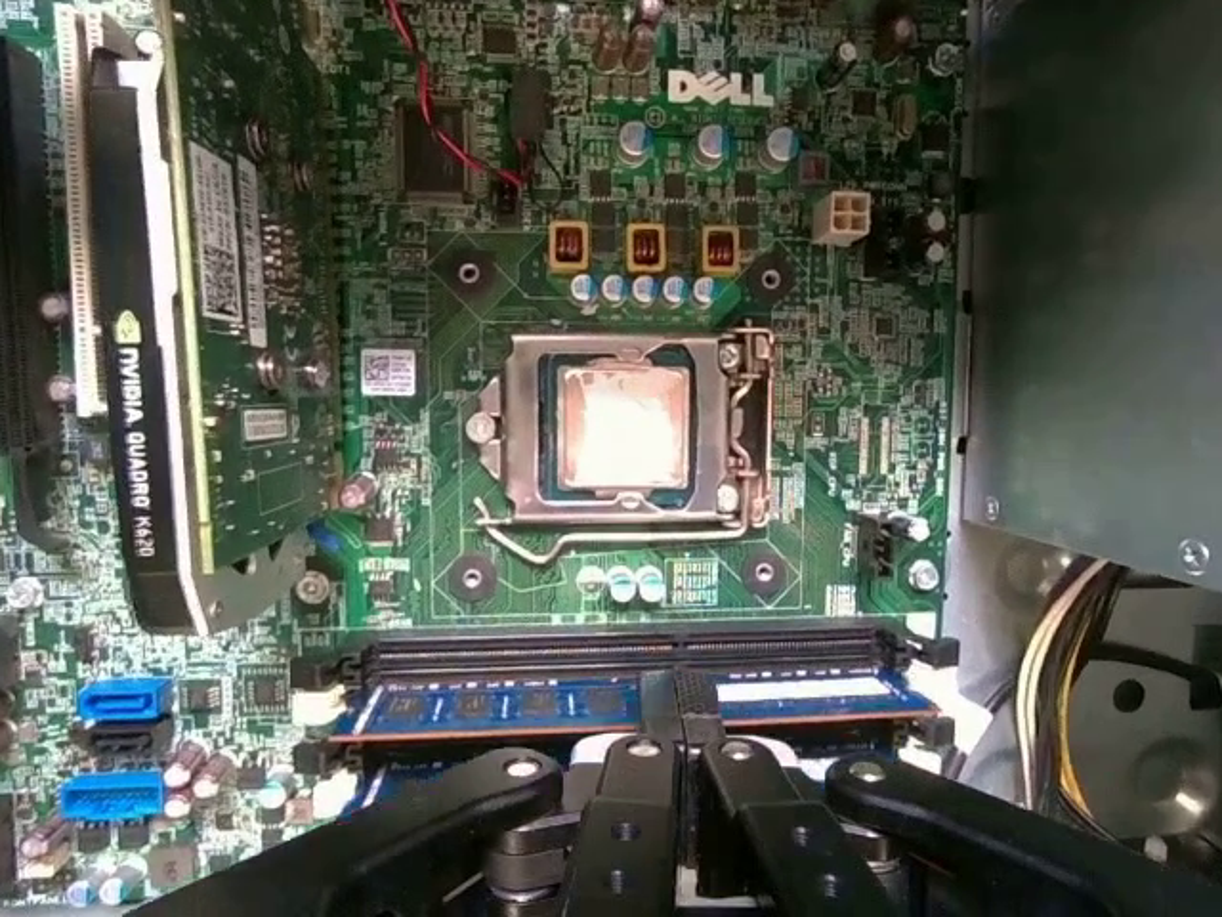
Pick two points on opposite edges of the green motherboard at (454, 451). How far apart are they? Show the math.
True size ≈ 22.2 cm
Opposite edges: (63, 451), (949, 451)
Size in pixels = 949 − 63 = 886 px
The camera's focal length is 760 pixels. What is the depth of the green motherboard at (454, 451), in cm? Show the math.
Depth = focal length × true size ÷ size in pixels = 760 × 22.2 ÷ 886 = 19.0 cm
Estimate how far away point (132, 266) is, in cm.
11.1
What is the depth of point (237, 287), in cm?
12.4
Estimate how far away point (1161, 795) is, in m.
0.23
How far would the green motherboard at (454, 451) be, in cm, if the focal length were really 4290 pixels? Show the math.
Depth = focal length × true size ÷ size in pixels = 4290 × 22.2 ÷ 886 = 107.5 cm
